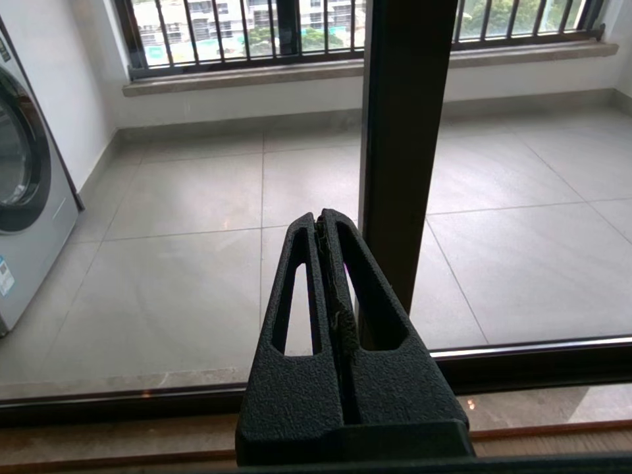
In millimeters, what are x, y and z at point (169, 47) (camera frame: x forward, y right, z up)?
(2218, -786, 1015)

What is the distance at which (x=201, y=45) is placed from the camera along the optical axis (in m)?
2.221

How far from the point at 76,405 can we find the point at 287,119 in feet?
5.347

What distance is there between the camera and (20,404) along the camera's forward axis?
960 millimetres

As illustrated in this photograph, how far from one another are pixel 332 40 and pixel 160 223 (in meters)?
1.333

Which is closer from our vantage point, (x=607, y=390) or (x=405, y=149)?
(x=405, y=149)

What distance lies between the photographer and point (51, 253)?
139.0cm

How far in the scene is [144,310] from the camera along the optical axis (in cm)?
128.8

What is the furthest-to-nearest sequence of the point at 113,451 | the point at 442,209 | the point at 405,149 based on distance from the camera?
the point at 442,209
the point at 113,451
the point at 405,149

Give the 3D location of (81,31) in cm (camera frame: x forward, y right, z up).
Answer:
(190.4, -110.0, 96.2)

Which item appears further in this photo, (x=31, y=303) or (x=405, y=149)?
(x=31, y=303)

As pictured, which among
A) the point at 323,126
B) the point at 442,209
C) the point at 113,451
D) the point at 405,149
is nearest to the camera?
the point at 405,149

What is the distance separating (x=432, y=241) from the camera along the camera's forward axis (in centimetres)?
151.6

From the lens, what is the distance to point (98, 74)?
2032mm

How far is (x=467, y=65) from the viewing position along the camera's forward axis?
212.0 cm

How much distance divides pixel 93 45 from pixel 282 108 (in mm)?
955

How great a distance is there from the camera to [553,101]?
2226 mm

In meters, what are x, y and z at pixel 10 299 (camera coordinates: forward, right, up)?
(1.172, -0.894, -0.182)

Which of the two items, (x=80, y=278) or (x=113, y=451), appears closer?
(x=113, y=451)

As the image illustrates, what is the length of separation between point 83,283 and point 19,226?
27.8cm

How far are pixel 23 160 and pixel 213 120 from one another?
1073mm

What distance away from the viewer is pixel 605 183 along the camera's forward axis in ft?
5.732

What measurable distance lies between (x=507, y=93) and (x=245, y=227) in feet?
5.044
